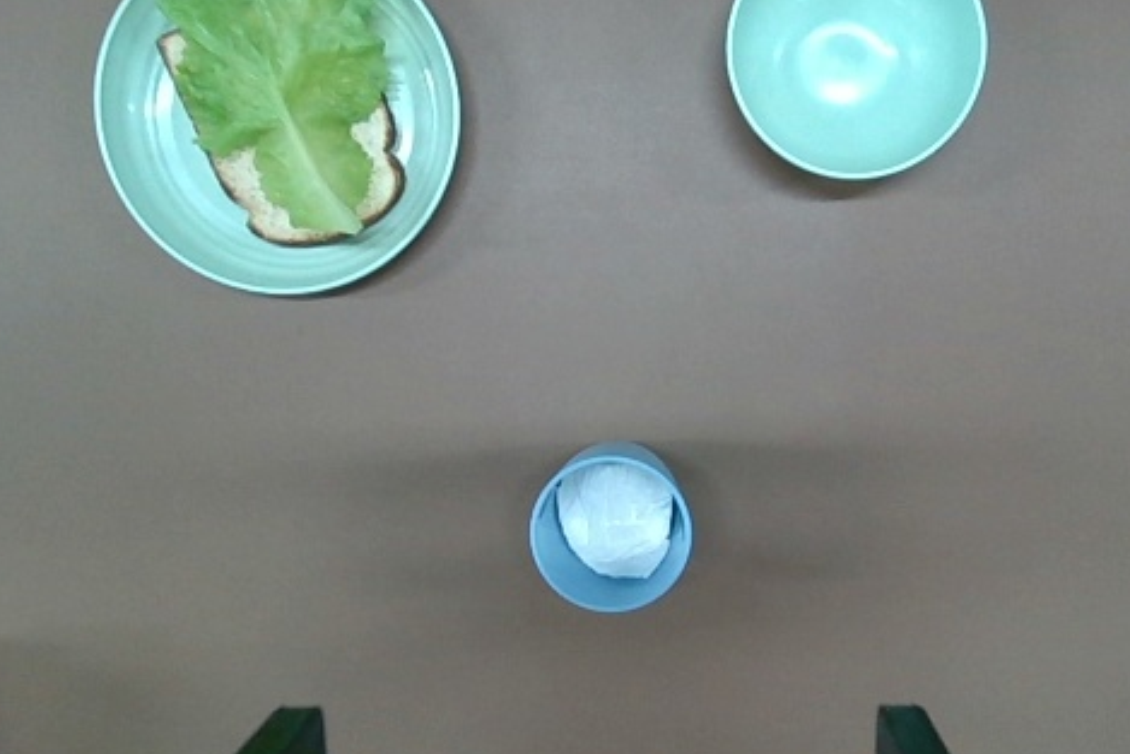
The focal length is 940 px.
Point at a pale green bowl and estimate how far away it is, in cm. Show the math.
Position in the image: (856, 44)
Edges: (728, 46), (986, 46)
Size in the image = 986 - 728 = 258 px
Physical size: about 13.5 cm
Distance from the camera = focal length * physical size / size in the image = 940 * 13.5 / 258 = 49.2 cm
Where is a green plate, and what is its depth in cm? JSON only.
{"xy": [148, 174], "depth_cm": 52.3}
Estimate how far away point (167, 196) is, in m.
0.526
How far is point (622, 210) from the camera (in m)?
0.541
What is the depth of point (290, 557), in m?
0.563
